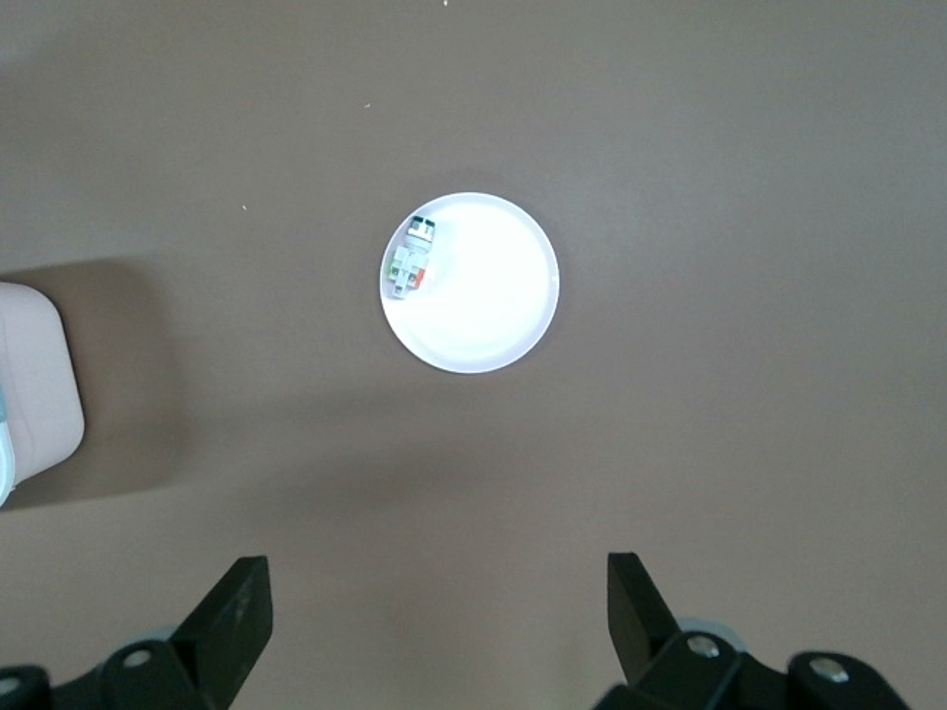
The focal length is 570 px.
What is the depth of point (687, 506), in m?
0.63
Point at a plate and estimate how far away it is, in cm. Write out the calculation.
Position in the image: (481, 306)
Edge pixels: (379, 282), (558, 282)
Apparent size = 558 − 379 = 179 px
True size ≈ 18.5 cm
Distance = focal length × true size ÷ apparent size = 570 × 18.5 ÷ 179 = 58.9 cm
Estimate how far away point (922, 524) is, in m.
0.62
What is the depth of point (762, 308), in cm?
60.2
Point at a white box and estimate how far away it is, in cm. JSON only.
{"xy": [40, 432], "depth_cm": 54.4}
